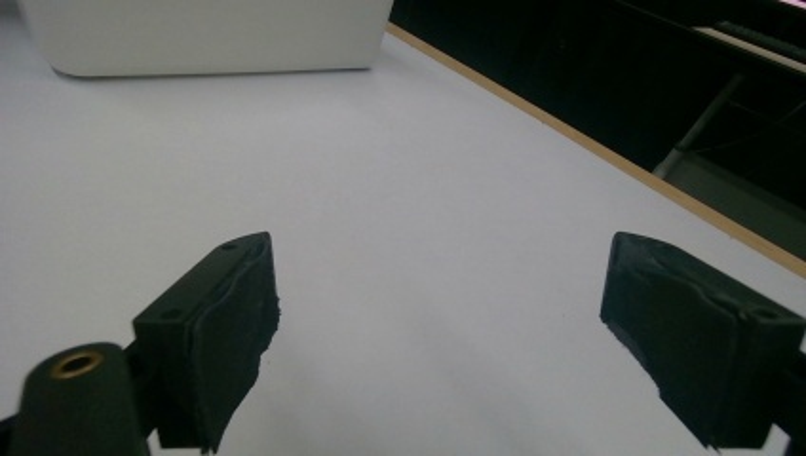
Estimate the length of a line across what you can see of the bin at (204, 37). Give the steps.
Actual size ≈ 25.6 cm
Edge pixels: (33, 38), (381, 38)
Size in the image = 381 - 33 = 348 px
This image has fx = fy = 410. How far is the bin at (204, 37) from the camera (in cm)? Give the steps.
Depth = focal length · actual size / size in the image = 410 · 25.6 / 348 = 30.2 cm
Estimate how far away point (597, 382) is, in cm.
19.6
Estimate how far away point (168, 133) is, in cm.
25.0
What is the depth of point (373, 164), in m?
0.287
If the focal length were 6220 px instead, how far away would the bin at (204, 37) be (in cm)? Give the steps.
Depth = focal length · actual size / size in the image = 6220 · 25.6 / 348 = 457.6 cm
